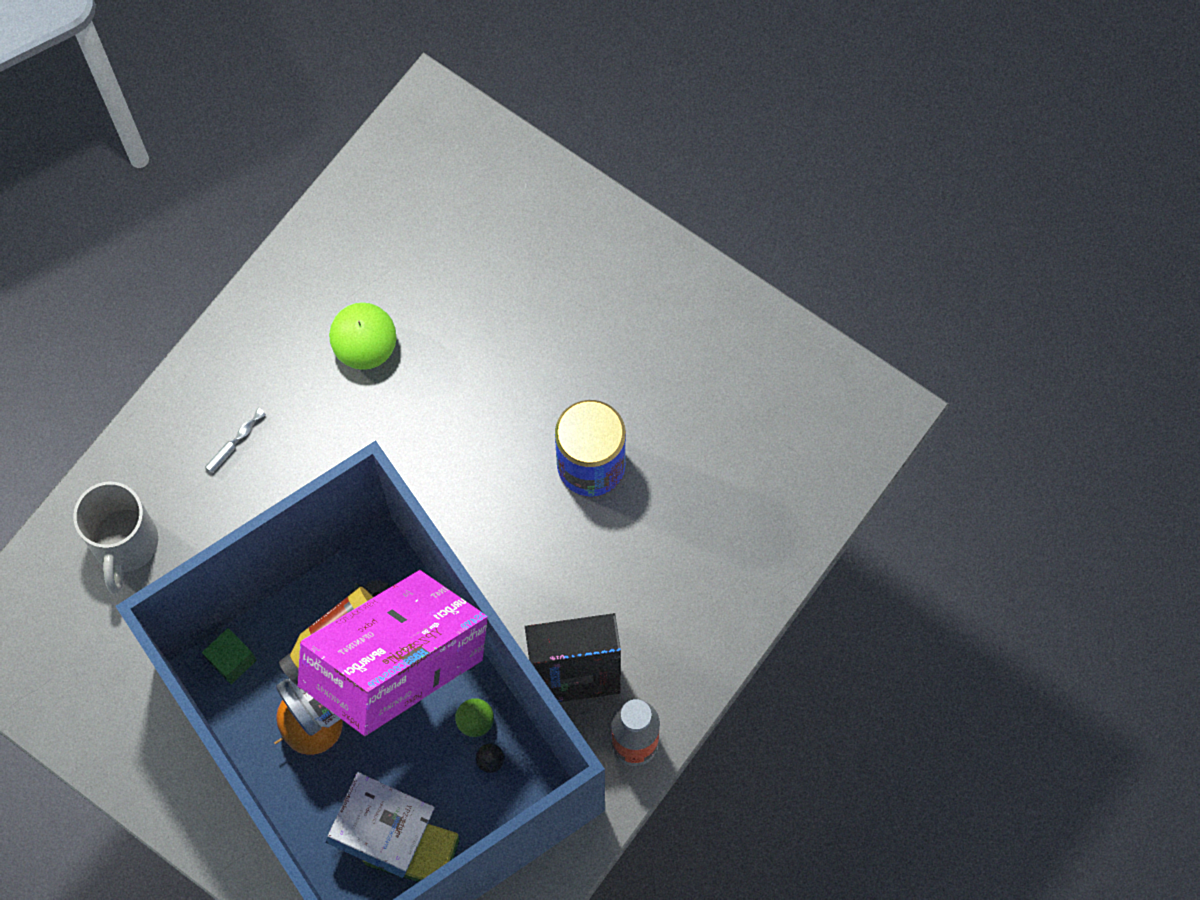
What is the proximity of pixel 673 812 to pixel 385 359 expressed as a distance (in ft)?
3.227

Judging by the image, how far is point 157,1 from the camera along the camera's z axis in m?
3.738

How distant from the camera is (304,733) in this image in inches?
96.70

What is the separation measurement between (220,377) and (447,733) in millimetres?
473

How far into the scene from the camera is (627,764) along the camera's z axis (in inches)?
98.85

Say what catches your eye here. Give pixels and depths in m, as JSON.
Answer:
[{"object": "mug", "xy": [115, 530], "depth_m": 2.591}, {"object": "cube", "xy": [229, 656], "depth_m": 2.510}]

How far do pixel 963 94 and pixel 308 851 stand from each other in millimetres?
1753

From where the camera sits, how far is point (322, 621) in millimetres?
2374

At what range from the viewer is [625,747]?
2.434 meters

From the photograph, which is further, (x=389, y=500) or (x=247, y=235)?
(x=247, y=235)

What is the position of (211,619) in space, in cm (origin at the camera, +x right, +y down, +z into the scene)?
(-40.4, 17.6, 251.4)

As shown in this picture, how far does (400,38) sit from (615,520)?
53.66 inches

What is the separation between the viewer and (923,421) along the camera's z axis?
2.631 m

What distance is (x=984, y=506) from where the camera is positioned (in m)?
3.470

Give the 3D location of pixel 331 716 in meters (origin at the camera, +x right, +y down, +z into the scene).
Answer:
(-0.267, 0.265, 2.408)

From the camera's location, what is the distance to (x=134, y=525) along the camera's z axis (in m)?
2.593

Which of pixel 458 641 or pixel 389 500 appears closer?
pixel 458 641

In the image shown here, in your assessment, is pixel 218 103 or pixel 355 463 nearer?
pixel 355 463
